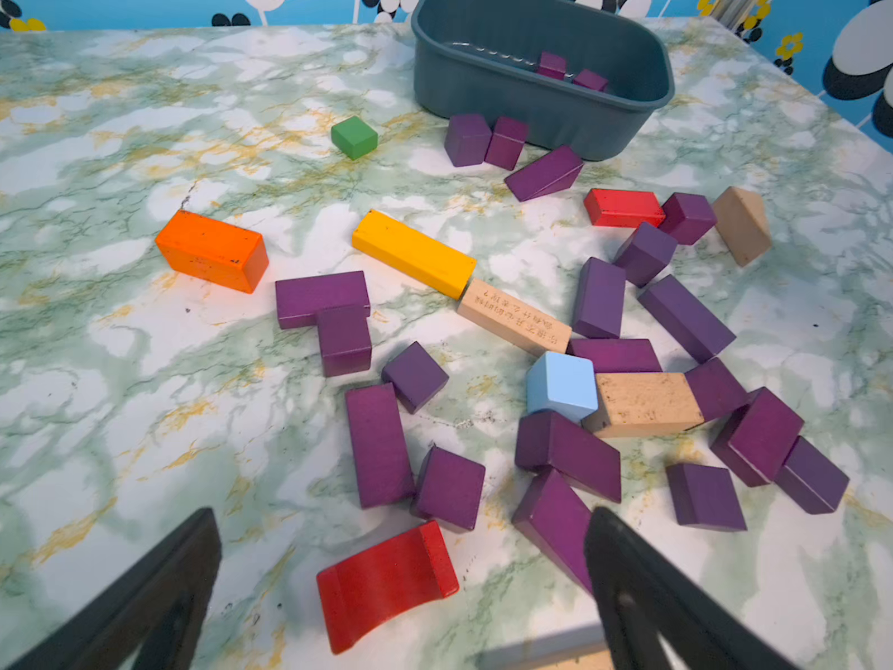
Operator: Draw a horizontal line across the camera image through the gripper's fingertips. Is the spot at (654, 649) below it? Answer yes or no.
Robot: Yes.
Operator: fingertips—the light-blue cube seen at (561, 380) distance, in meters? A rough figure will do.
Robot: The gap is 0.16m.
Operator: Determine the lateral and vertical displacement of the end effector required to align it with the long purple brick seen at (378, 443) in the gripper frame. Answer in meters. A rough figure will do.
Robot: Move the gripper 0.01m to the left and 0.06m down.
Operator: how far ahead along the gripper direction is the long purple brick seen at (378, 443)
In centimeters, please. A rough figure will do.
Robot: About 9cm.
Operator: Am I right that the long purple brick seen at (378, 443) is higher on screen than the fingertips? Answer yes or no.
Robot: Yes.
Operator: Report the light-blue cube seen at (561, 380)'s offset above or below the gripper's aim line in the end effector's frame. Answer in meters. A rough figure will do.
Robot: For the arm to point straight at the light-blue cube seen at (561, 380), its up/down shift in the tool frame is 0.04m down.
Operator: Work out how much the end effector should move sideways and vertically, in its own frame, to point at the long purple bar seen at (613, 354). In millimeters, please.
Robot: The sideways and vertical offset from the gripper's axis to the long purple bar seen at (613, 354) is 147mm to the right and 50mm down.
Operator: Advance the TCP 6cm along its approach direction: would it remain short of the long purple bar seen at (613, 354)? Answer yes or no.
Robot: Yes
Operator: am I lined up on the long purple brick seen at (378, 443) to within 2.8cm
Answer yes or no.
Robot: No
